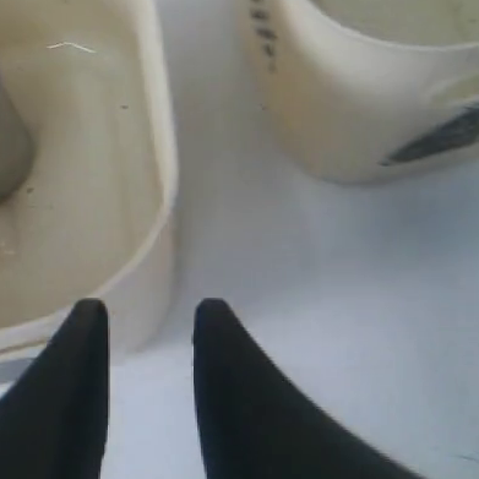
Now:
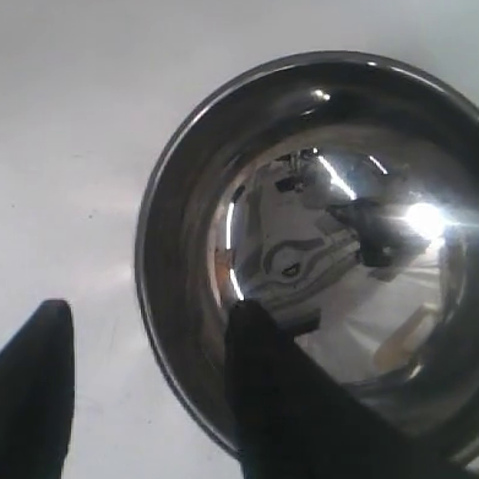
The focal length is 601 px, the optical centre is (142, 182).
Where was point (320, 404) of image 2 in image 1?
on the gripper
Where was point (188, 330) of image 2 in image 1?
out of view
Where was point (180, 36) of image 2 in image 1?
out of view
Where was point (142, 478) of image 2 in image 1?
out of view
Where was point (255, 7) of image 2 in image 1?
out of view
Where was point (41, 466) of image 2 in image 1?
on the gripper
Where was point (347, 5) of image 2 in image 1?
out of view
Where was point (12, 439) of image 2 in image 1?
on the gripper
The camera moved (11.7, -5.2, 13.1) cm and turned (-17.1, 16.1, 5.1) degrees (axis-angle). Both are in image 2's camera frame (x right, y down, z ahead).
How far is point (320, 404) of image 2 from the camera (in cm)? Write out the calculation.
Same point in image 1: it moves with the camera, so can't triangulate
Estimated depth ≈ 8.0 cm
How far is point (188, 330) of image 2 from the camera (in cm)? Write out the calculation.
Same point in image 1: out of view, so can't triangulate
Estimated depth ≈ 17.3 cm
